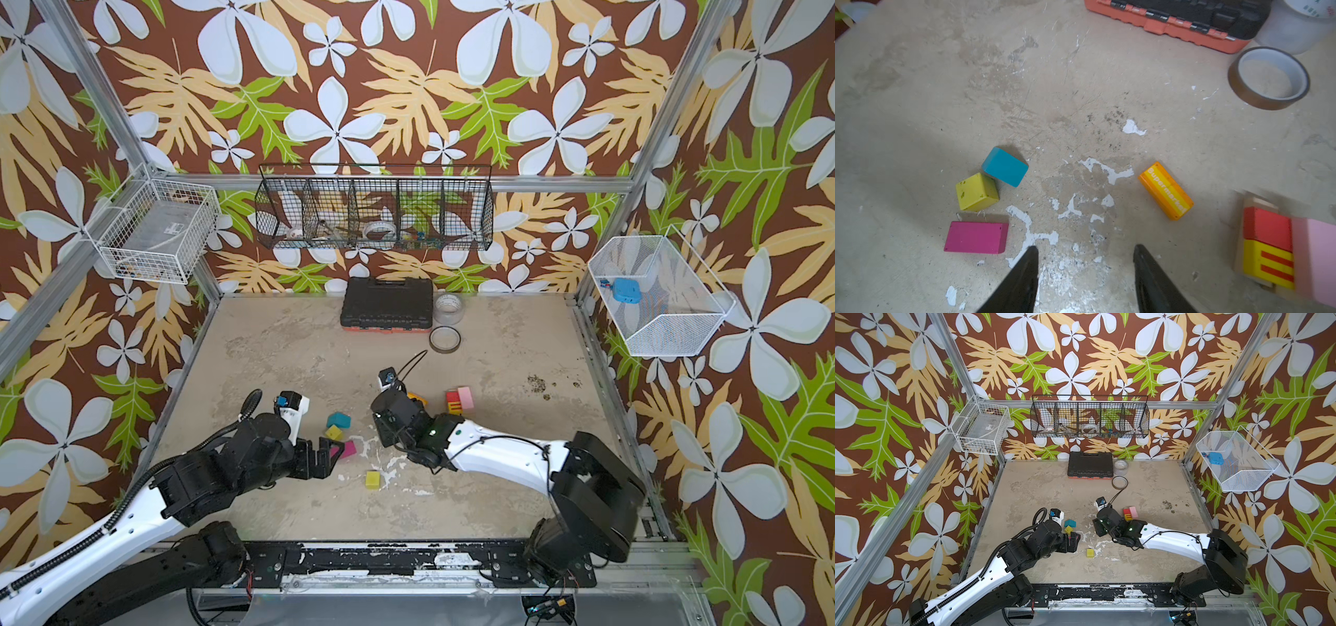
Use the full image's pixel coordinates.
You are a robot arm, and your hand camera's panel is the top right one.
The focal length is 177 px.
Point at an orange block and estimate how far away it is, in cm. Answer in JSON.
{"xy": [1166, 191], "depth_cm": 19.6}
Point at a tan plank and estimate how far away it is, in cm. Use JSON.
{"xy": [1258, 203], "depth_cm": 18.7}
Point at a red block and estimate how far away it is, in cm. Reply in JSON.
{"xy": [1268, 226], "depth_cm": 16.6}
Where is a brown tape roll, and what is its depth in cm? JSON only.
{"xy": [1269, 104], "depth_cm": 23.2}
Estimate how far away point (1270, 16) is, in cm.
25.4
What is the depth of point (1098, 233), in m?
0.199
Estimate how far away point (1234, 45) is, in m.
0.252
